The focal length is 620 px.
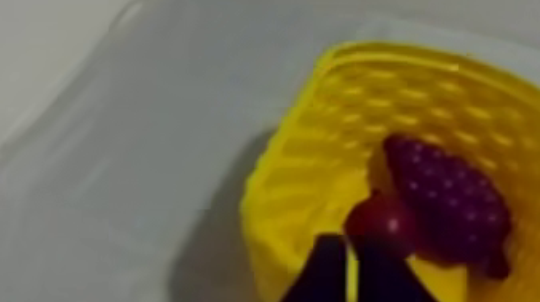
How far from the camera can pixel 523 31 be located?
66.1cm

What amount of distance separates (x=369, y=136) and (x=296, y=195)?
0.094m

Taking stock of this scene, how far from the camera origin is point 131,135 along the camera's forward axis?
526 millimetres

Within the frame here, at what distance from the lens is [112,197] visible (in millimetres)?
473

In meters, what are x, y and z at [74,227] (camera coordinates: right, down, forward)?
(-0.148, 0.059, 0.448)

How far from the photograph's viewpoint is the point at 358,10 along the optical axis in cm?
69.8

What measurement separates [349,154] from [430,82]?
0.083 m

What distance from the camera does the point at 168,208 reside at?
464 millimetres

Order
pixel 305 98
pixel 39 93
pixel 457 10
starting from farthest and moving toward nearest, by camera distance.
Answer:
pixel 457 10 > pixel 39 93 > pixel 305 98

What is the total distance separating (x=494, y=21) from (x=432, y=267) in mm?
366

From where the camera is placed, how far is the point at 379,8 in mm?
708

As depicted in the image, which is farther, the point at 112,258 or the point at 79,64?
the point at 79,64

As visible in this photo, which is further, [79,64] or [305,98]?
[79,64]

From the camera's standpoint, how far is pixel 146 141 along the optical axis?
0.521 metres

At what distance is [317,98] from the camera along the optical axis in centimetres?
41.8

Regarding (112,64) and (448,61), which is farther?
(112,64)

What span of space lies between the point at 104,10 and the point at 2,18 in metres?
0.163

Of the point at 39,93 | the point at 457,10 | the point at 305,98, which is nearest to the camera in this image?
the point at 305,98

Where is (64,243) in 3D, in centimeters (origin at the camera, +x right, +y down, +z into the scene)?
(-15.2, 6.9, 43.7)

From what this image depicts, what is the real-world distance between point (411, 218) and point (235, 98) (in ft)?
0.702

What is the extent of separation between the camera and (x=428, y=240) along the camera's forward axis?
423 mm

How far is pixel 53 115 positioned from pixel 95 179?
3.85 inches

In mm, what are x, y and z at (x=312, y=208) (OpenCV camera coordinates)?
(30, 41, 438)
